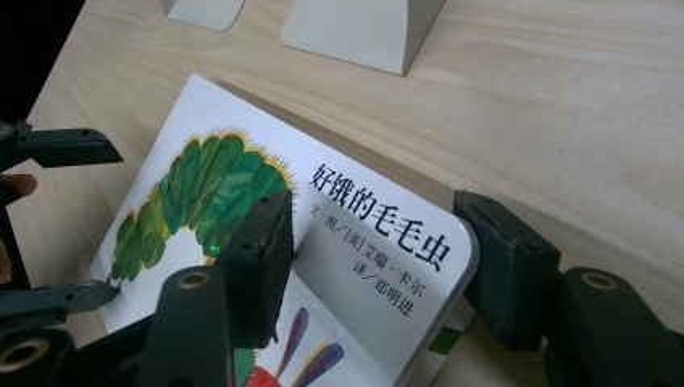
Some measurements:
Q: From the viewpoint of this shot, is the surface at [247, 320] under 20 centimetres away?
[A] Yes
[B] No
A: A
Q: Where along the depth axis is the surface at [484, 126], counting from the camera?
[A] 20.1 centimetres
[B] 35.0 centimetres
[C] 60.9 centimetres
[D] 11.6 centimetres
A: D
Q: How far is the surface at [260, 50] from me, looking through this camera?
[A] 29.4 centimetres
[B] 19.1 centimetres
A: B
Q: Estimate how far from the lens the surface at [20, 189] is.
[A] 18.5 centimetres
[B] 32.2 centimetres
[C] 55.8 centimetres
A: A
